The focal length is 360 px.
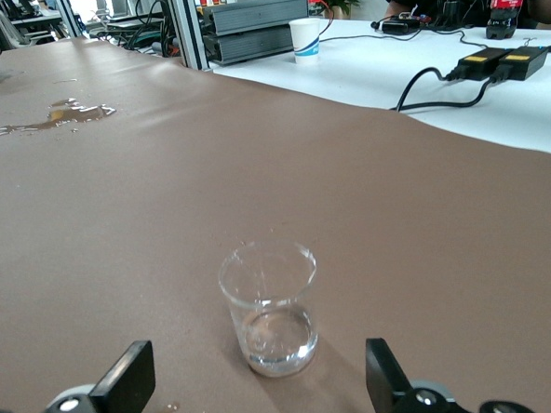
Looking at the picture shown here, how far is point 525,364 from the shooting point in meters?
0.180

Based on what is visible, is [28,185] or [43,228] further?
[28,185]

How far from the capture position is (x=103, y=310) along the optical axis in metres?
0.248

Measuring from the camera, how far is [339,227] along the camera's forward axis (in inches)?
11.54

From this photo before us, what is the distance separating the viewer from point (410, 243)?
0.874 ft

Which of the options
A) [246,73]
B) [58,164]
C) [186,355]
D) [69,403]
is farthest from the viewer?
[246,73]

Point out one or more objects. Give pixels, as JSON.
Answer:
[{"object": "glass", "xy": [269, 307]}]

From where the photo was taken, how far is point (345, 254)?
10.45 inches

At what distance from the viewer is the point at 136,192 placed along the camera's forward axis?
383 mm

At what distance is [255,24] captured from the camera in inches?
34.08

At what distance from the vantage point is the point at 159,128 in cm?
53.0

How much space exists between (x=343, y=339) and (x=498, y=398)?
0.261 ft

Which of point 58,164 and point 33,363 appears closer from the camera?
point 33,363

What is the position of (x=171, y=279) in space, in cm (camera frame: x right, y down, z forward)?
(-7.6, 5.4, 26.5)

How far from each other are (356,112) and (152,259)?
343 millimetres

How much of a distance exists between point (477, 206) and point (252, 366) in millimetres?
223

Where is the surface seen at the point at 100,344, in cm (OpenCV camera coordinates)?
(-10.9, 8.6, 22.3)

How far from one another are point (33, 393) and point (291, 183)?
9.94 inches
